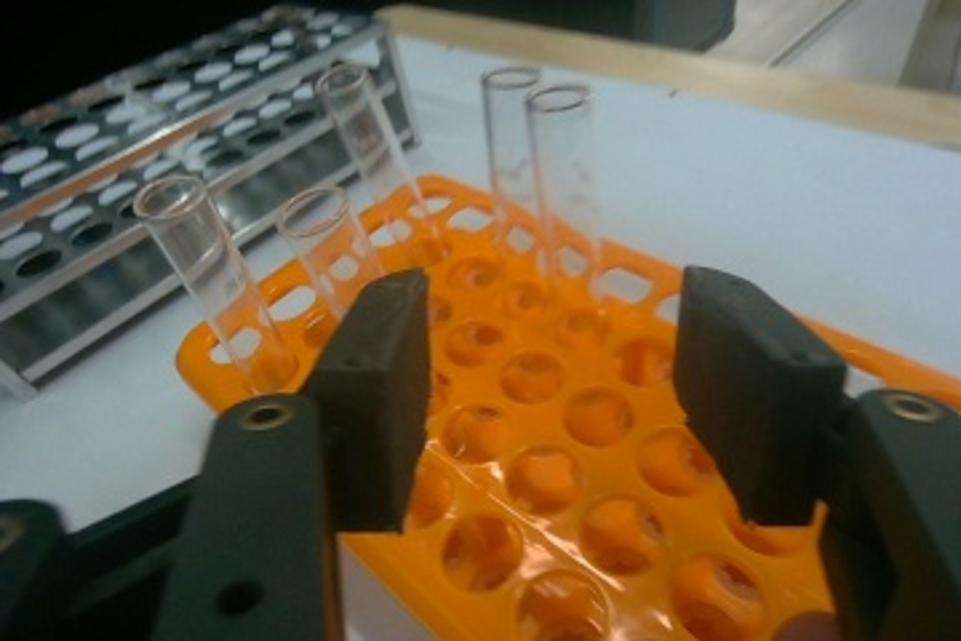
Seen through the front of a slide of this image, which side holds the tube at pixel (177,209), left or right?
left
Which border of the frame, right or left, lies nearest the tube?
left
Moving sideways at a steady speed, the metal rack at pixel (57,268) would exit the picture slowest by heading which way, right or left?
right
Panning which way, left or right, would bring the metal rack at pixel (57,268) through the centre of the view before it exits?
left
